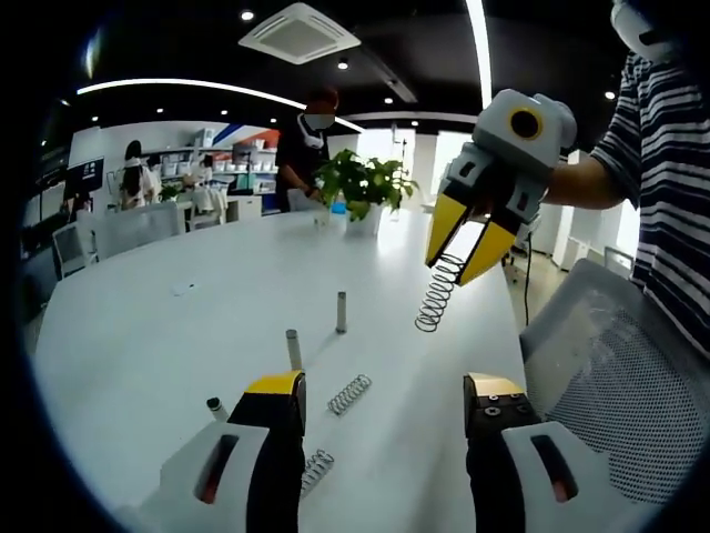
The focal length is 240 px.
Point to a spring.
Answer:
(438, 293)

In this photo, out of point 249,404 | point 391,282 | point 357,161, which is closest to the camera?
point 249,404

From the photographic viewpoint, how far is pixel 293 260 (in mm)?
580

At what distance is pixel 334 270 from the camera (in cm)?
53.9

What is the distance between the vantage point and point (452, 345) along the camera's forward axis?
1.016ft

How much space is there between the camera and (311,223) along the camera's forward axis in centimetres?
105.9

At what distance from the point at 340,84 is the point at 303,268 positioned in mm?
4098

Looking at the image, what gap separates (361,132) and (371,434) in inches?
209.23

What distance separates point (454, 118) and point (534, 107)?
4300 mm

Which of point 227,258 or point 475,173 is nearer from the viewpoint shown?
point 475,173

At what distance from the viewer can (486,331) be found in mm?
346

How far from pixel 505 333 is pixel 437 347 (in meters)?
0.136

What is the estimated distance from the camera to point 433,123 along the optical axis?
3.660 m

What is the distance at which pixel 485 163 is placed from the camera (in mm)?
163

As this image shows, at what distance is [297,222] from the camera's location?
3.523 feet

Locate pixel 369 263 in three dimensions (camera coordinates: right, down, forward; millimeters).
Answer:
(-13, -27, 606)

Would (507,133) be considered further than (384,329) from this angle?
No

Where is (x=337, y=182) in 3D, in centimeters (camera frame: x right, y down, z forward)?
(-14.0, -34.5, 83.0)
